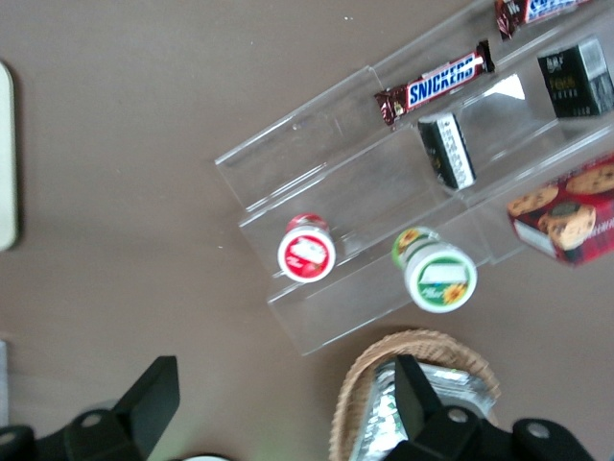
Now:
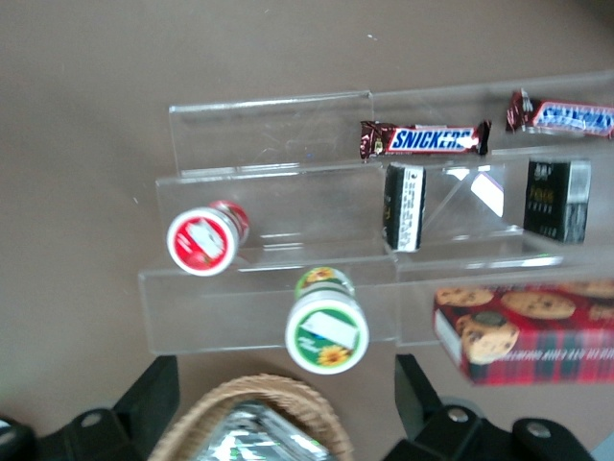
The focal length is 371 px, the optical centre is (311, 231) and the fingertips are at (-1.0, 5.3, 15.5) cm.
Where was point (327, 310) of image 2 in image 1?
[434, 262]
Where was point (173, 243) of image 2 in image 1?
[286, 266]
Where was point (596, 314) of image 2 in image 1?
out of view
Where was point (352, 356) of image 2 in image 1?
[469, 286]
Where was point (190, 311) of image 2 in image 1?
[317, 311]
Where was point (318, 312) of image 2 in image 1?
[428, 266]
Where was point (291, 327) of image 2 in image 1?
[412, 287]
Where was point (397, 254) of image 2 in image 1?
[460, 192]
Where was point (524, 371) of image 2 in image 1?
[612, 237]
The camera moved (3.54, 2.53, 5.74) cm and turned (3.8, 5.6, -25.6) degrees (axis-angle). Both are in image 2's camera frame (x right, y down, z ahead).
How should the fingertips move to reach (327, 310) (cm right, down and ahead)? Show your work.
In image 1: (434, 262)
Lens distortion: small
Without the rotation = (434, 262) rotated by (-3.8, -5.6, 25.6) degrees = (367, 327)
Shift in x = 367 - 327 = 40 px
Pixels from centre = 367 - 311 = 56 px
Depth = (focal length × move right - pixels from centre × move ahead) / shift = (371 × 3.54 - 56 × 5.74) / 40 = (1313.34 - 321.44) / 40 = 991.9 / 40 = 24.8 cm
Right of the camera = (x - centre x) × depth / focal length = (327 - 311) × 24.8 / 371 = 1.1 cm
Down from the camera = (y - centre y) × depth / focal length = (310 - 231) × 24.8 / 371 = 5.3 cm
Offset = (right, down, depth) - fingertips = (1.1, 5.3, 24.8) - (-1.0, 5.3, 15.5) = (2.1, 0.0, 9.3) cm
If I closed now, would that point be between the fingertips? no
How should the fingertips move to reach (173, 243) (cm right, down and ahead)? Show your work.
In image 1: (286, 266)
Lens distortion: small
Without the rotation = (286, 266) rotated by (-3.8, -5.6, 25.6) degrees = (232, 268)
Shift in x = 232 - 173 = 59 px
Pixels from centre = 232 - 311 = -79 px
Depth = (focal length × move right - pixels from centre × move ahead) / shift = (371 × 3.54 - (-79) × 5.74) / 59 = (1313.34 - (-453.46)) / 59 = 1766.8 / 59 = 29.9 cm
Right of the camera = (x - centre x) × depth / focal length = (173 - 311) × 29.9 / 371 = -11.1 cm
Down from the camera = (y - centre y) × depth / focal length = (243 - 231) × 29.9 / 371 = 1.0 cm
Offset = (right, down, depth) - fingertips = (-11.1, 1.0, 29.9) - (-1.0, 5.3, 15.5) = (-10.1, -4.3, 14.4) cm
If I closed now, would that point be between the fingertips? no
